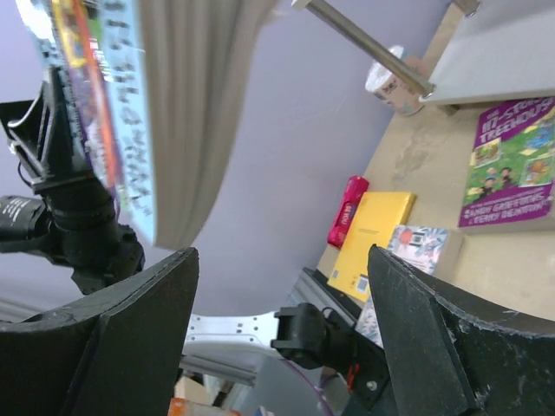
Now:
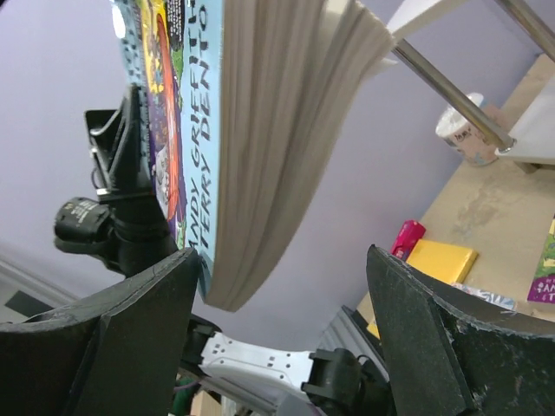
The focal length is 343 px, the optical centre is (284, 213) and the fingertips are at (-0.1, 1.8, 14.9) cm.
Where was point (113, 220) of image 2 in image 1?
[50, 212]
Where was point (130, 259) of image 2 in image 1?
[76, 249]
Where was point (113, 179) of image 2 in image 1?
[46, 166]
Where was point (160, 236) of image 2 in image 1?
[105, 220]
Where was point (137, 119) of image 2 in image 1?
[62, 101]
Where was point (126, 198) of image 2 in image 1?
[62, 185]
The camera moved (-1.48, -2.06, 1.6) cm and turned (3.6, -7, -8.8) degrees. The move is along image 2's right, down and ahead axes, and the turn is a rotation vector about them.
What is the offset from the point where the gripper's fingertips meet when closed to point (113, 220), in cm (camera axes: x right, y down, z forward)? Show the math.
Match in image 1: (50, 212)
Lens distortion: small, but the parallax is too slight for a reliable depth
Estimated depth ≈ 35.1 cm
Right of the camera ≈ -17.7 cm
Down from the camera ≈ 0.7 cm
From the fingertips = (right, down, depth) − fingertips = (-17.7, 0.7, 35.1) − (-0.1, 1.8, 14.9) = (-17.6, -1.1, 20.2) cm
Between the fingers? no
